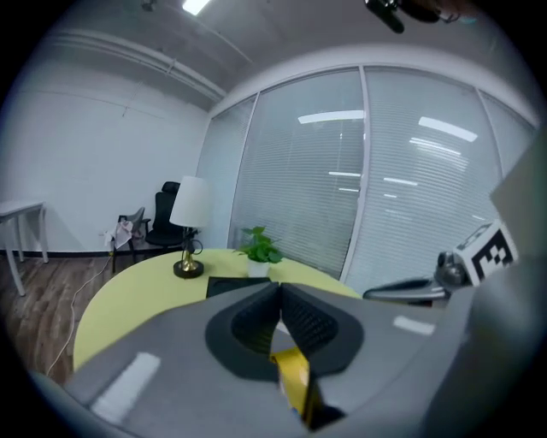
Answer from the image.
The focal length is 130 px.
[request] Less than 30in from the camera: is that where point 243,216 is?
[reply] nope
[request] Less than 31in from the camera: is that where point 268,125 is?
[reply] nope
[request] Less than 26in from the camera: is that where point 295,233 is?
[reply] nope
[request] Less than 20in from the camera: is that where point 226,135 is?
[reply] nope
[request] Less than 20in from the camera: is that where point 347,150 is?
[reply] nope
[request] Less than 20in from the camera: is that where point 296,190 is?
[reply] nope
